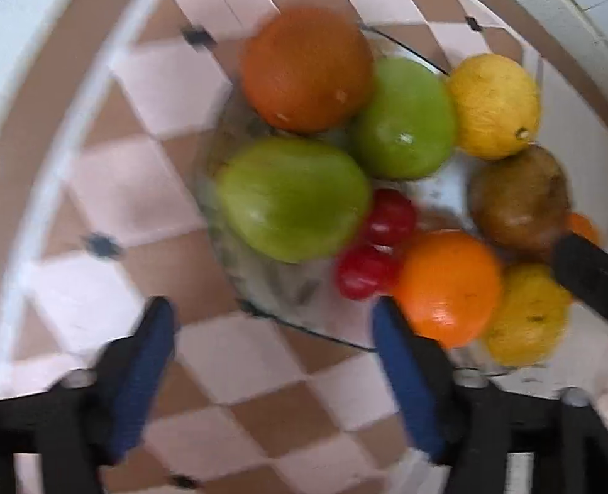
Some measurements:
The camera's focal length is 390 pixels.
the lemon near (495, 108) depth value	15.9 centimetres
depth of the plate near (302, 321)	17.8 centimetres
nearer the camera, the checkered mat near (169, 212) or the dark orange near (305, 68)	The dark orange
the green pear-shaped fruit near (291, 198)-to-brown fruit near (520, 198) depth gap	4.1 centimetres
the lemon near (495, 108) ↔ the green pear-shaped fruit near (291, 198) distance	10.9 centimetres
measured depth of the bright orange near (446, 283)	17.2 centimetres
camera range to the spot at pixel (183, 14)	17.2 centimetres
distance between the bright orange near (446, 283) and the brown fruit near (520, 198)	6.5 centimetres
